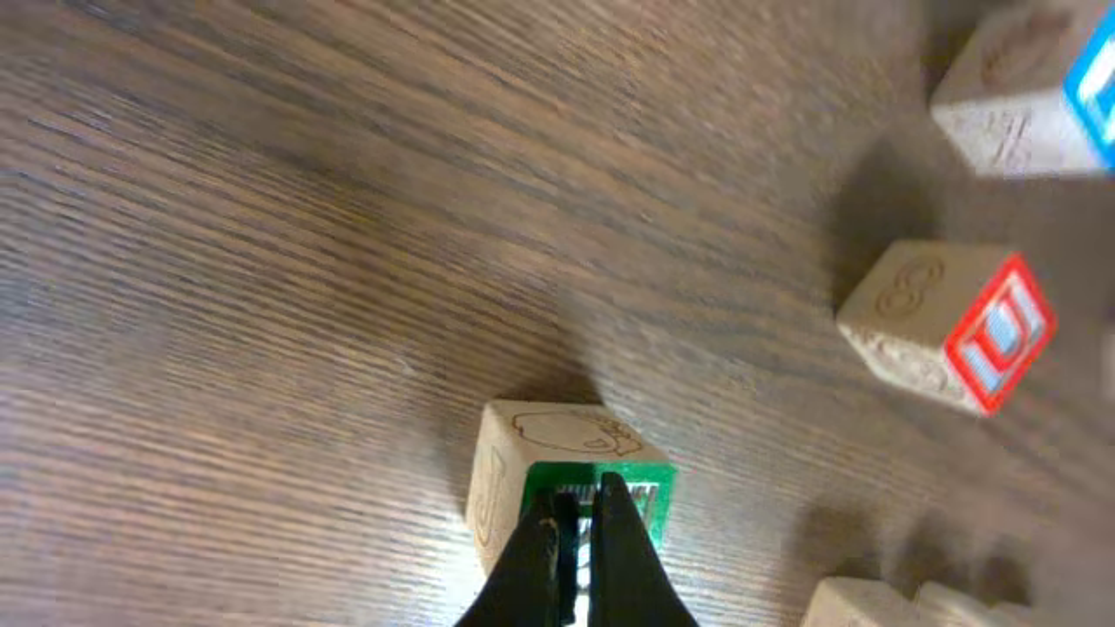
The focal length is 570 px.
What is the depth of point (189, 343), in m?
0.10
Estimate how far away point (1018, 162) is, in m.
0.14
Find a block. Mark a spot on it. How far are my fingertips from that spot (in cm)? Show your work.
Where the fingertips would meet: at (553, 514), depth ≈ 9.5 cm
Block: at (946, 321), depth ≈ 12.8 cm
Forward = object depth - fingertip depth = 12.8 - 9.5 = 3.3 cm
Right of the fingertips ≈ 9.0 cm
Down from the fingertips ≈ -3.2 cm
Straight-line distance = sqrt(forward^2 + right^2 + down^2) = sqrt(3.3^2 + 9.0^2 + (-3.2)^2) = 10.1 cm
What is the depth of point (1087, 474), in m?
0.22
